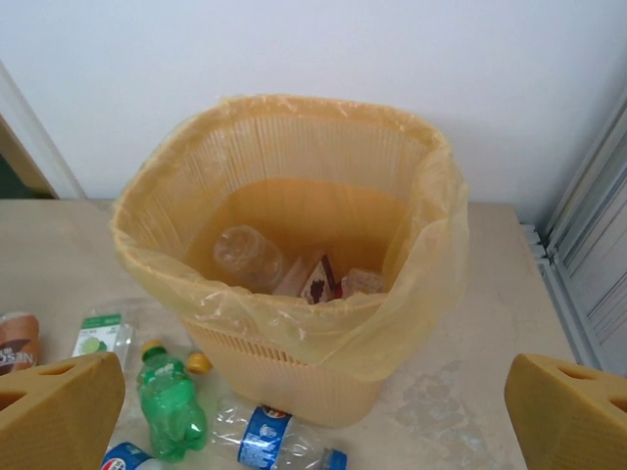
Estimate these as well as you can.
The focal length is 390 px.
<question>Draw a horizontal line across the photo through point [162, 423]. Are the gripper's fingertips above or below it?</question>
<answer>In the photo, the gripper's fingertips are above point [162, 423].</answer>
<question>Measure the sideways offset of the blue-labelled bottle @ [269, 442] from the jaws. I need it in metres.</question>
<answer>0.048 m left or so.</answer>
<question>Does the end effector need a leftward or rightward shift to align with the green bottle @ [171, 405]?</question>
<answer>I'd say left.</answer>
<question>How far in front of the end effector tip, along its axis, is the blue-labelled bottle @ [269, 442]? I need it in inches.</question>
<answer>Roughly 7.8 in ahead of the tips.</answer>
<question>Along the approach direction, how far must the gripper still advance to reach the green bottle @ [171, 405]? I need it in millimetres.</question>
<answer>Close to 231 mm.</answer>
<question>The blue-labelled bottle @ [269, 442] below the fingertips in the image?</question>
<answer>Yes.</answer>
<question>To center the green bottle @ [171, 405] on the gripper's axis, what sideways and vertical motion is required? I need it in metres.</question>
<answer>Move the gripper 0.162 m left and 0.300 m down.</answer>
